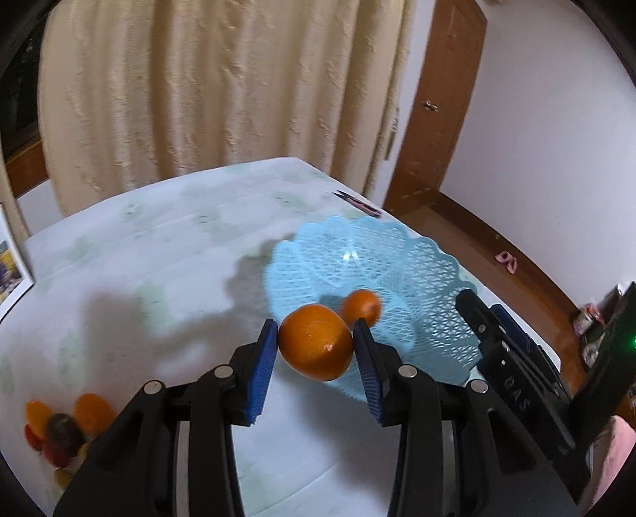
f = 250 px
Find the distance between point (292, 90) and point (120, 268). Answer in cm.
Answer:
66.6
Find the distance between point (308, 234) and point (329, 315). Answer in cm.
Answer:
14.8
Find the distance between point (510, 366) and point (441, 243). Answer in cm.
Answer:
198.4
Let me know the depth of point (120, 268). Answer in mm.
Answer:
237
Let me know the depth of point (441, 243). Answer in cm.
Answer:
181.5
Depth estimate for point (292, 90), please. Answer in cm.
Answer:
60.4
